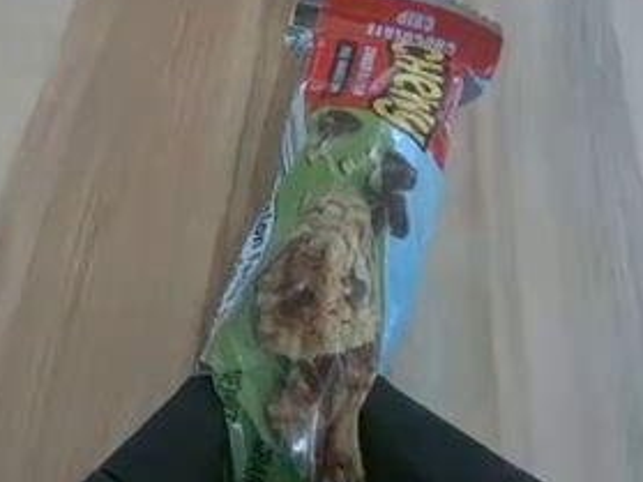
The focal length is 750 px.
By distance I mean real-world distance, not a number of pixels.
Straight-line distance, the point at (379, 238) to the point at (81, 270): 5.4 centimeters.
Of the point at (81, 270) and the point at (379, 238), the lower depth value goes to the point at (379, 238).
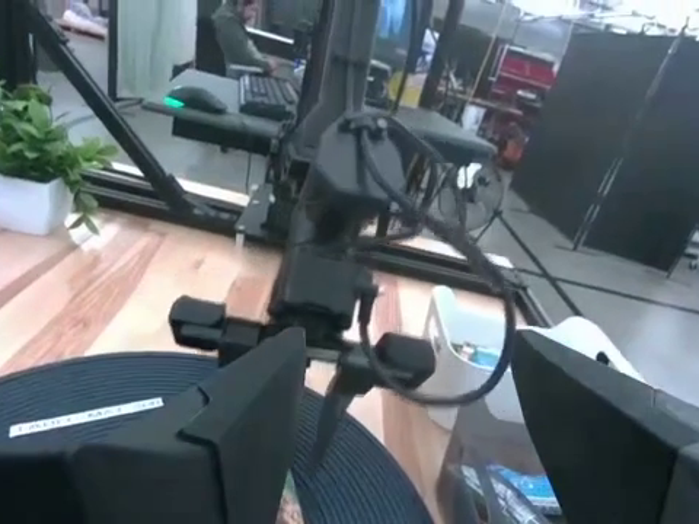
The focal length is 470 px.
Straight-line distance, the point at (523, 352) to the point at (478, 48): 466.5 centimeters.
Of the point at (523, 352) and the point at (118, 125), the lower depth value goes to the point at (523, 352).
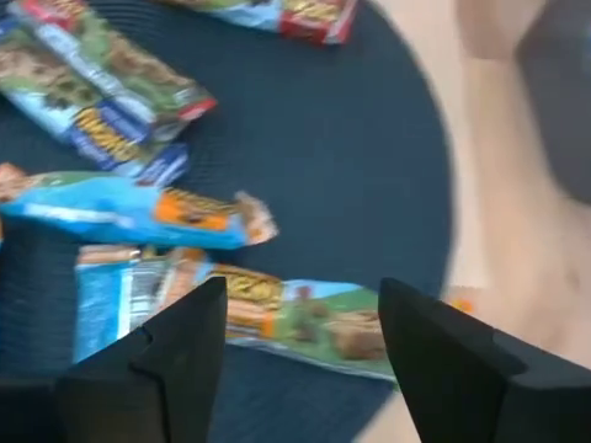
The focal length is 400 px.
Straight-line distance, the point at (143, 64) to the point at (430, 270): 17.3 centimeters.
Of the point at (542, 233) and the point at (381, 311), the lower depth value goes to the point at (381, 311).
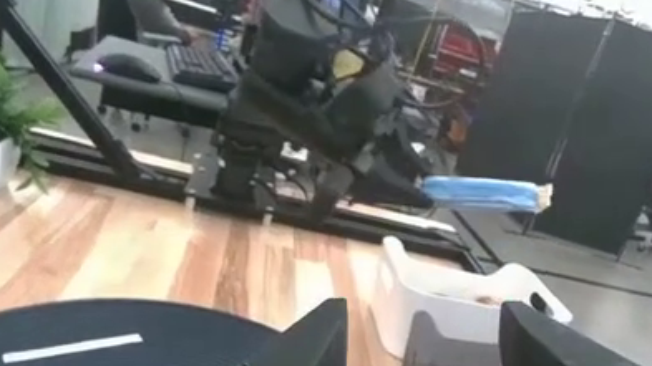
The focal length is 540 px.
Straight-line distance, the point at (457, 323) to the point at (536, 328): 43.8 centimeters.
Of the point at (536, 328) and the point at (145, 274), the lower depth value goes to the point at (536, 328).
